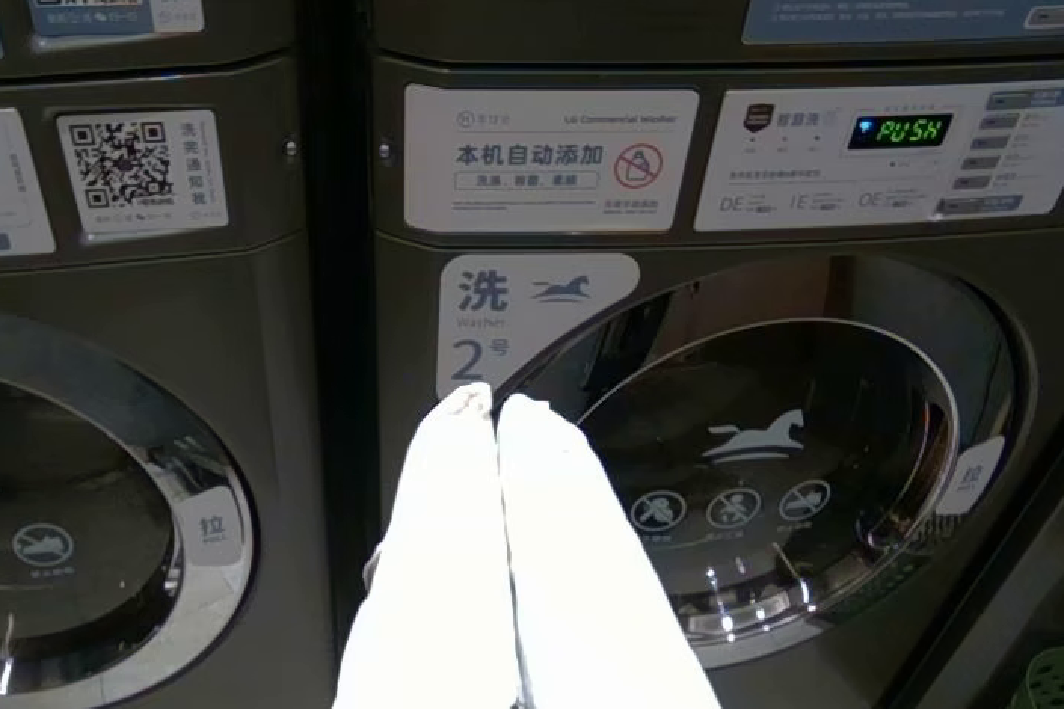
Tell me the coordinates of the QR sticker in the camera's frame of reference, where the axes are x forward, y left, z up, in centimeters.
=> [66.4, 17.4, 22.2]
